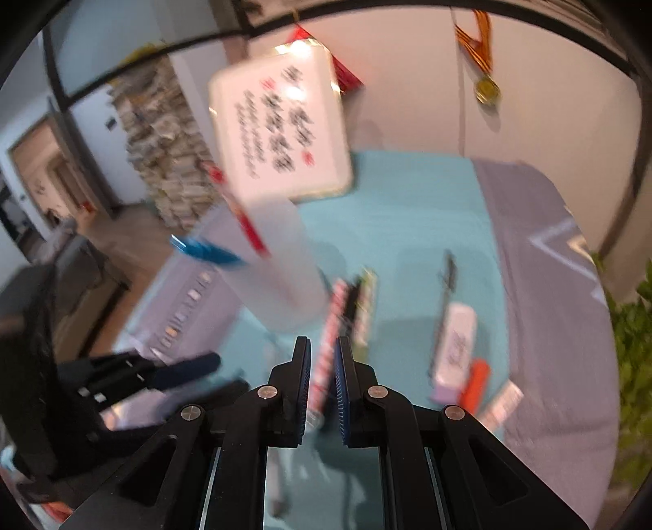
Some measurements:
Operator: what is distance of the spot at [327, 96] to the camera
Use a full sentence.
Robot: The camera sees the spot at [327, 96] at a depth of 27.5 centimetres.
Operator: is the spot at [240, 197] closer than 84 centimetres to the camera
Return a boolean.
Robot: true
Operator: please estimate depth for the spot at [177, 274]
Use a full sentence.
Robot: Looking through the camera, the spot at [177, 274] is about 30.8 centimetres away.
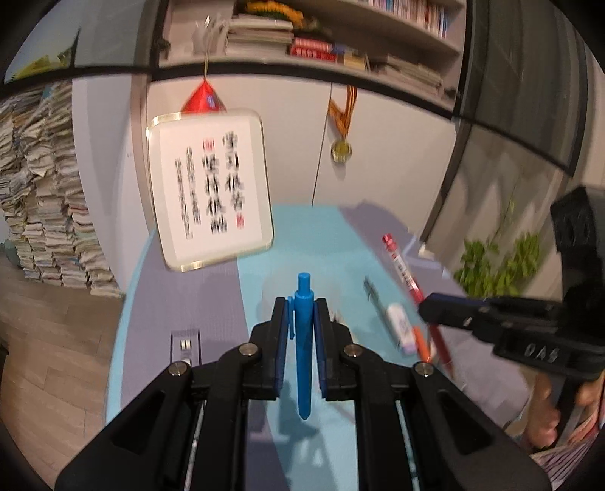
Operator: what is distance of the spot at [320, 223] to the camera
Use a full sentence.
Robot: The camera sees the spot at [320, 223] at a depth of 49.9 centimetres.
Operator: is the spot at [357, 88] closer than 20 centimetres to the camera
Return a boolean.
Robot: false
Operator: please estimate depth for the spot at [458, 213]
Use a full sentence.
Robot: Looking through the camera, the spot at [458, 213] is about 82.3 centimetres away.
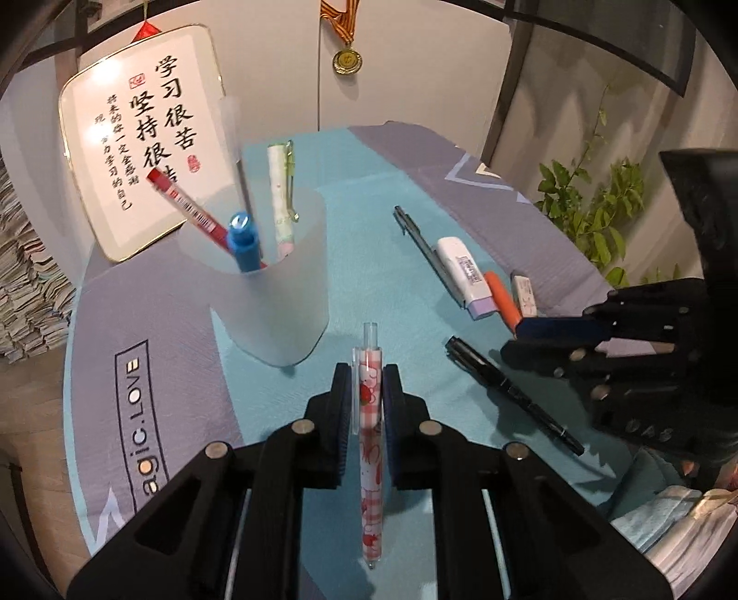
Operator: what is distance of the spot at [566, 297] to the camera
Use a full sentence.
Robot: The camera sees the spot at [566, 297] at a depth of 23.3 centimetres.
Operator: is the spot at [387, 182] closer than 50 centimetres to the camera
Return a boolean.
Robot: true
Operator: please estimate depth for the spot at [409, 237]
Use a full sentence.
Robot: Looking through the camera, the spot at [409, 237] is about 26.1 centimetres away.
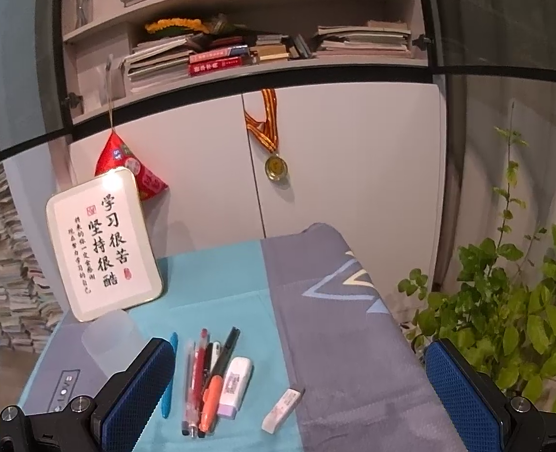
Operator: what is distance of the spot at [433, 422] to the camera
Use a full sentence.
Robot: The camera sees the spot at [433, 422] at a depth of 21.6 centimetres.
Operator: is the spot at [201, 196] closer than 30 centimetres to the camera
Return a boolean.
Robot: false
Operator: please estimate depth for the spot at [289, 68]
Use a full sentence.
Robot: Looking through the camera, the spot at [289, 68] is about 66.7 centimetres away.
